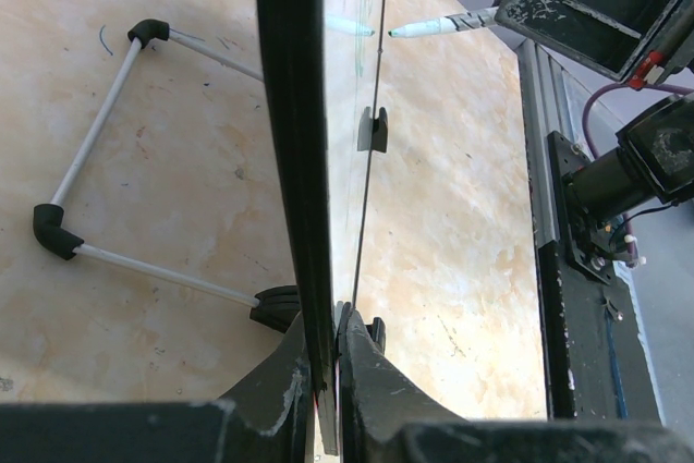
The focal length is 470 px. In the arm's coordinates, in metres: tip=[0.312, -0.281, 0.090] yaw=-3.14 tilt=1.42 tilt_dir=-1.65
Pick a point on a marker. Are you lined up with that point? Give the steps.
Marker: pixel (461, 22)
Where the gripper would land, going straight down: (238, 385)
Offset right in the picture ≈ 0.084 m
Offset up in the picture ≈ 0.205 m
Picture right, in the arm's axes = (cos(yaw), sin(yaw)) = (cos(-3.14), sin(-3.14)) = (-1.000, -0.002)
Picture up, in the arm's axes = (-sin(yaw), cos(yaw)) = (0.002, -1.000)
Move = offset right × picture right + offset up × picture up = 0.084 × (-1.000, -0.002) + 0.205 × (0.002, -1.000) = (-0.084, -0.205) m
New position = tip + move = (0.312, -0.281) + (-0.084, -0.205) = (0.228, -0.486) m
Length of the move = √((-0.084)² + (-0.205)²) = 0.222 m
Lined up (within 0.02 m)? 0.222 ≥ 0.02, so no
